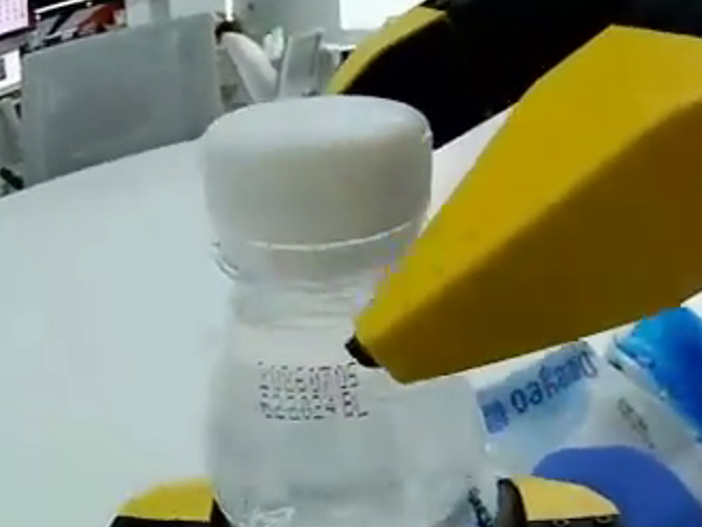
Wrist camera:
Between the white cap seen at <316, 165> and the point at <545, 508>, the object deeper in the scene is the point at <545, 508>.
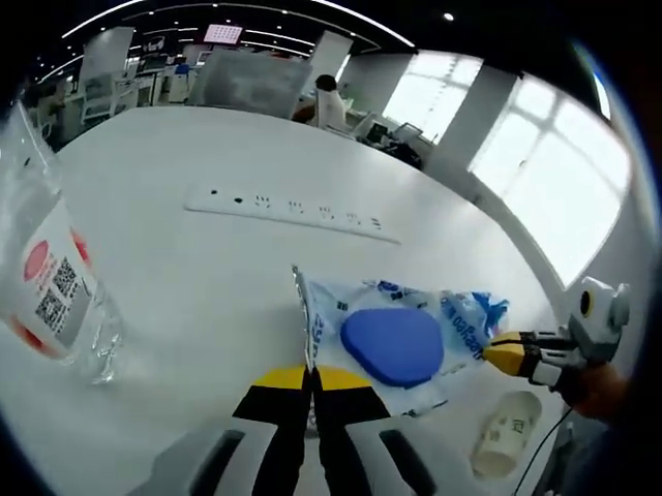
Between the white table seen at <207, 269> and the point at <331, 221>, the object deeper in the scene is the point at <331, 221>.
